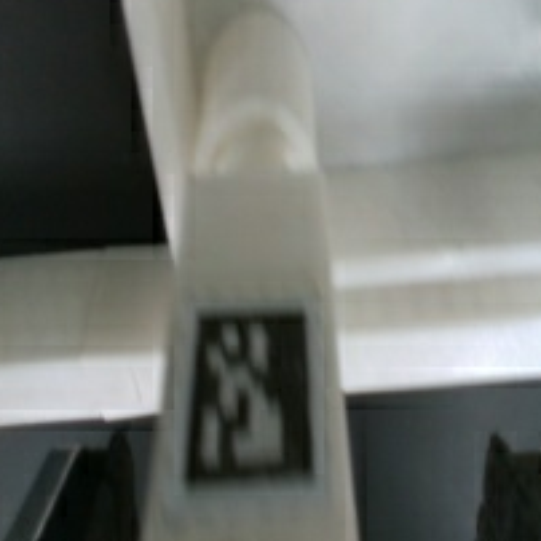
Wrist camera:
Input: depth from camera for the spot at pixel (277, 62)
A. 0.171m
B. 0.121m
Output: B.
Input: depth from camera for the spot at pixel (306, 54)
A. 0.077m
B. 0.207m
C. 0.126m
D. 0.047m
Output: C.
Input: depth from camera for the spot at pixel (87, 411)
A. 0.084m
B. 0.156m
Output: B.
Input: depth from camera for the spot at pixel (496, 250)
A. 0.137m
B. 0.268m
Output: A.
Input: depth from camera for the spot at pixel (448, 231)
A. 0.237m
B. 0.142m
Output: B.
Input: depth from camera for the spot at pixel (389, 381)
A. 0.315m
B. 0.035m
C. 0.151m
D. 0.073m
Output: C.
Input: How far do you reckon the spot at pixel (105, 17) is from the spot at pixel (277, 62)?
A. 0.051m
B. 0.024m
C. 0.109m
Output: A.
